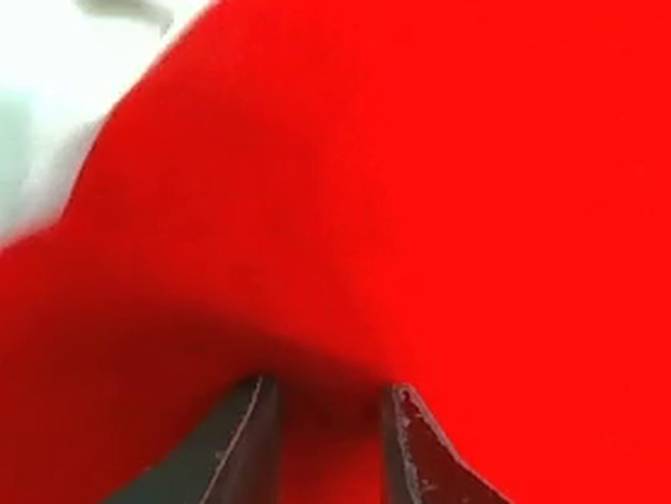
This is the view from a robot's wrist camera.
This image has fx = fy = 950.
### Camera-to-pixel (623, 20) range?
about 6.3 in

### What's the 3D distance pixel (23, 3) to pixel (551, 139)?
about 3.4 in

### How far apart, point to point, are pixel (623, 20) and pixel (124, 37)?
about 3.3 in

